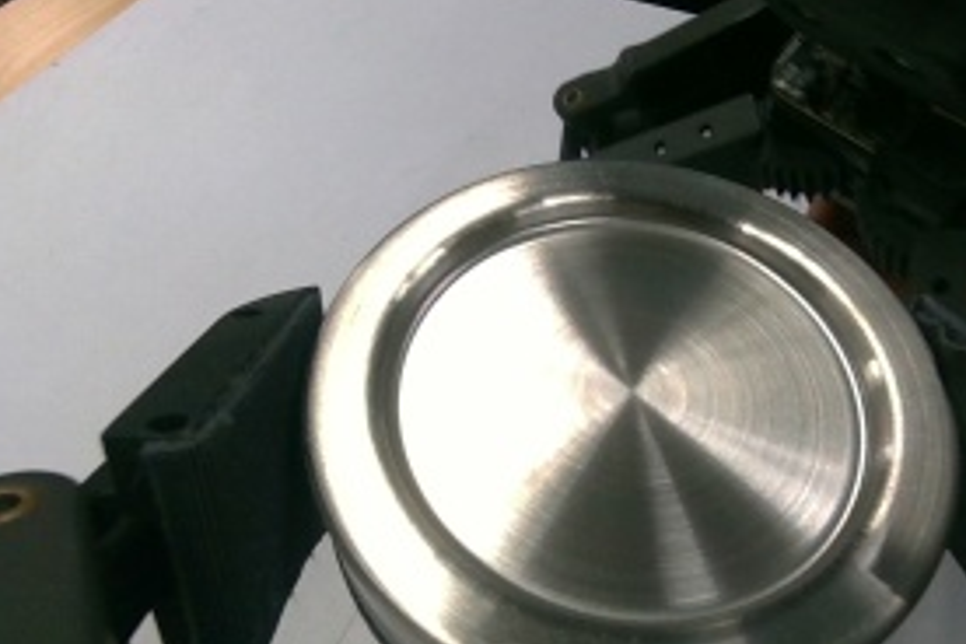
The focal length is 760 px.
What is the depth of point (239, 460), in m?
0.08
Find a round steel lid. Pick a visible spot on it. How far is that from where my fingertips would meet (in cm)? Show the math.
Where the fingertips would meet: pixel (600, 377), depth ≈ 10.8 cm
Round steel lid: pixel (631, 432), depth ≈ 8.5 cm
Ahead = object depth - fingertip depth = 8.5 - 10.8 = -2.3 cm
Right of the fingertips ≈ 0.2 cm
Down from the fingertips ≈ 0.7 cm
Straight-line distance = sqrt(ahead^2 + right^2 + down^2) = sqrt((-2.3)^2 + 0.2^2 + 0.7^2) = 2.4 cm
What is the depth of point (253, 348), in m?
0.09
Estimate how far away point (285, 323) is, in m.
0.09
